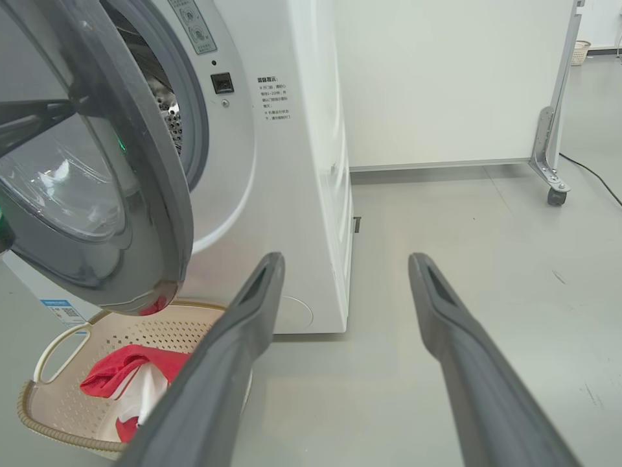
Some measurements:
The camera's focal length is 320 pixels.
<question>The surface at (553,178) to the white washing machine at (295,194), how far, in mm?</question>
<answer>845</answer>
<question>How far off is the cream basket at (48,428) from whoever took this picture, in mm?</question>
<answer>390</answer>
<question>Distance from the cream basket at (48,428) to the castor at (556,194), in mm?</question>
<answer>1158</answer>
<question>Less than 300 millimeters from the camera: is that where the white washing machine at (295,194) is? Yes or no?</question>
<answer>no</answer>
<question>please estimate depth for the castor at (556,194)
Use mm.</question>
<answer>825</answer>
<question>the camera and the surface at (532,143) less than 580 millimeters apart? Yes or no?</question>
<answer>no</answer>
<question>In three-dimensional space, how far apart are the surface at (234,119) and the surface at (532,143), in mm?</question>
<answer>924</answer>
